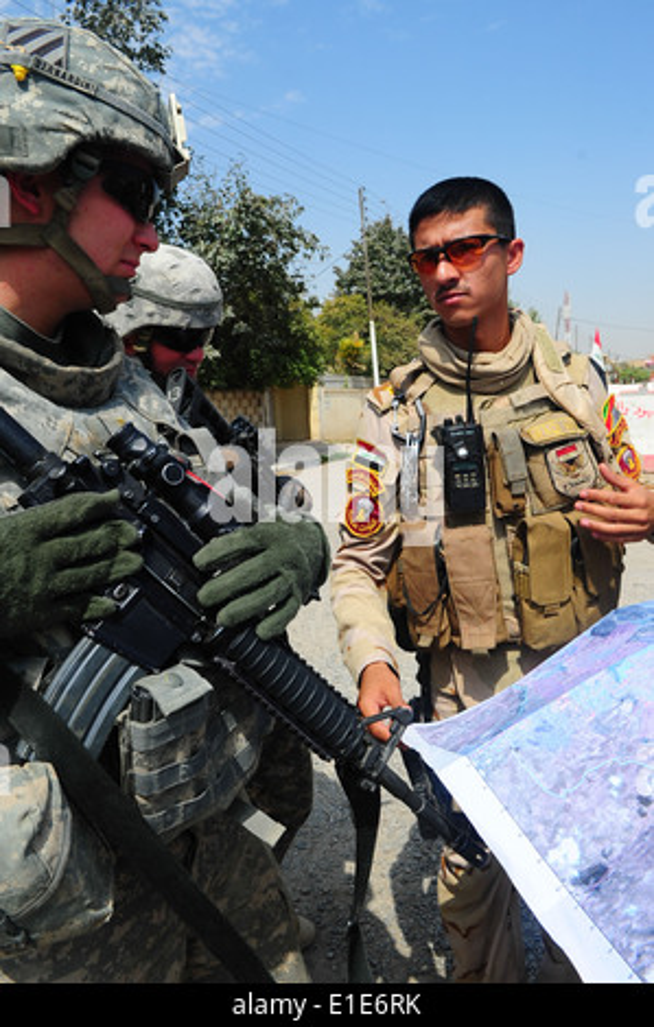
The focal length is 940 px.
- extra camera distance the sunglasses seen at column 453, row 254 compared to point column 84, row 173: 1 foot
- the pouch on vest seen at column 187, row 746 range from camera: 3 feet
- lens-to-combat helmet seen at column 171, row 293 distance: 6 feet
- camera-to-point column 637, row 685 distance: 3 feet
